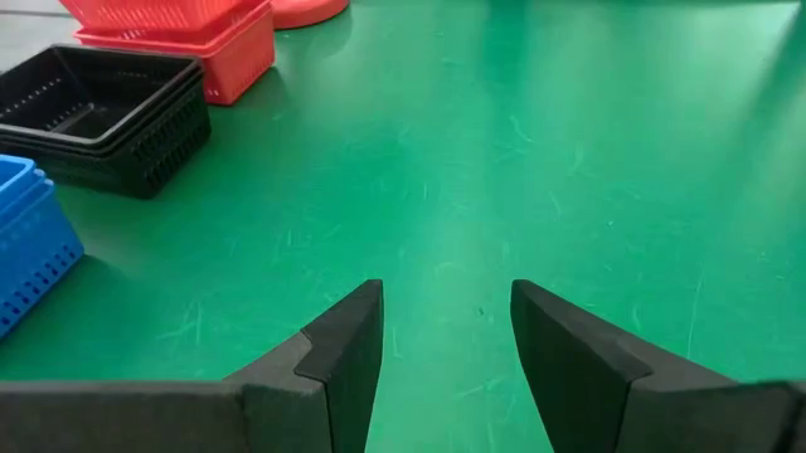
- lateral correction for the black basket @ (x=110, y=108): left
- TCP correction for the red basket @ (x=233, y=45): left 168 mm, up 88 mm
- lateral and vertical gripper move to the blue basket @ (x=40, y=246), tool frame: left 234 mm, down 38 mm
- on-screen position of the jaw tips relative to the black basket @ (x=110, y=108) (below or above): below
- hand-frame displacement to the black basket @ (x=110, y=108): left 291 mm, up 34 mm, forward 300 mm
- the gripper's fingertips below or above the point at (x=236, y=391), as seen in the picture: above
